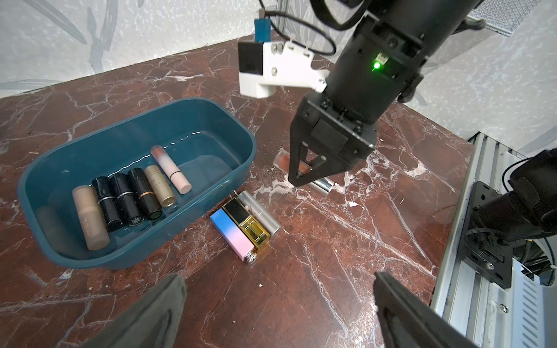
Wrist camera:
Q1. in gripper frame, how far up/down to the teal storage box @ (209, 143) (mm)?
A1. Down 27 millimeters

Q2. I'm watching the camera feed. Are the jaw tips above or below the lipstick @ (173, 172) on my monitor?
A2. Below

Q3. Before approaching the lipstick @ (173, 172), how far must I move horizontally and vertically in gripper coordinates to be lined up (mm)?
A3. Left 155 millimeters / down 42 millimeters

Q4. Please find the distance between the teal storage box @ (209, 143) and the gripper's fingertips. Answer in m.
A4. 0.306 meters

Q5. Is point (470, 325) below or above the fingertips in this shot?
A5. Below

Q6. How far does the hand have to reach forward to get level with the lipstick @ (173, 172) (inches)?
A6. 7.8 inches

